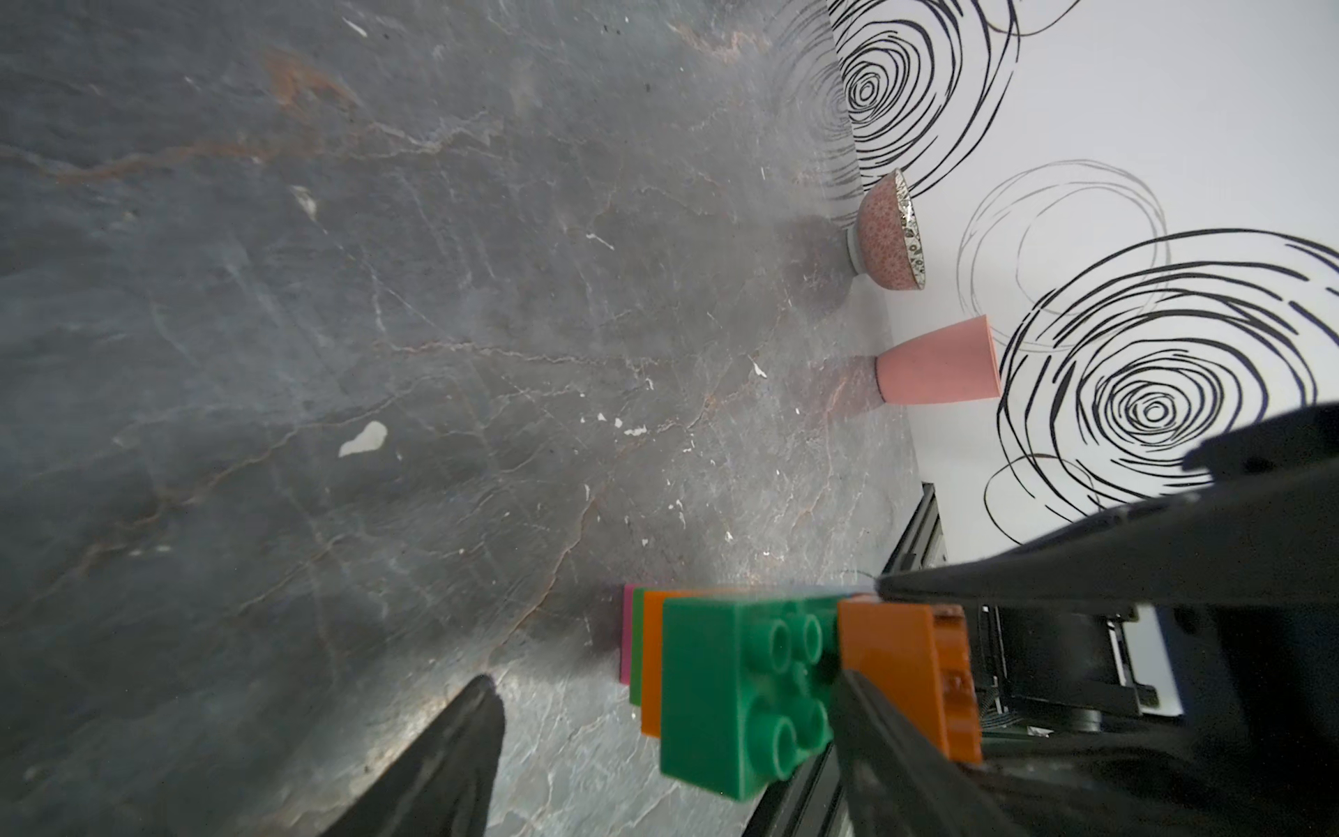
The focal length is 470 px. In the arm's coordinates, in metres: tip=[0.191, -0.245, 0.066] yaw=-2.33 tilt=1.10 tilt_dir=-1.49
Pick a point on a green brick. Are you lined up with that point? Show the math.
Green brick: pixel (724, 688)
Where the gripper would land if lowered straight down: (664, 688)
Error right in the image ≈ 0.002 m
Error up in the image ≈ 0.002 m
Image right, in the arm's axes = (cos(yaw), sin(yaw)) = (cos(-2.33), sin(-2.33)) = (-0.688, -0.725)
Image up, in the arm's axes = (-sin(yaw), cos(yaw)) = (0.725, -0.688)
Move = error right × image right + error up × image up = 0.002 × (-0.688, -0.725) + 0.002 × (0.725, -0.688) = (0.000, -0.003) m
New position = tip + move = (0.191, -0.245) + (0.000, -0.003) = (0.191, -0.248) m
Length of the move = √(0.000² + (-0.003)²) = 0.003 m
Lined up (within 0.02 m)? 0.003 < 0.02, so yes
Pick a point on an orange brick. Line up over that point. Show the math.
Orange brick: pixel (907, 665)
Where the gripper would land if lowered straight down: (664, 688)
Error right in the image ≈ 0.032 m
Error up in the image ≈ 0.004 m
Image right, in the arm's axes = (cos(yaw), sin(yaw)) = (cos(-2.33), sin(-2.33)) = (-0.688, -0.725)
Image up, in the arm's axes = (-sin(yaw), cos(yaw)) = (0.725, -0.688)
Move = error right × image right + error up × image up = 0.032 × (-0.688, -0.725) + 0.004 × (0.725, -0.688) = (-0.019, -0.026) m
New position = tip + move = (0.191, -0.245) + (-0.019, -0.026) = (0.172, -0.271) m
Length of the move = √((-0.019)² + (-0.026)²) = 0.032 m
Lined up before the move (within 0.02 m)? 0.032 ≥ 0.02, so no
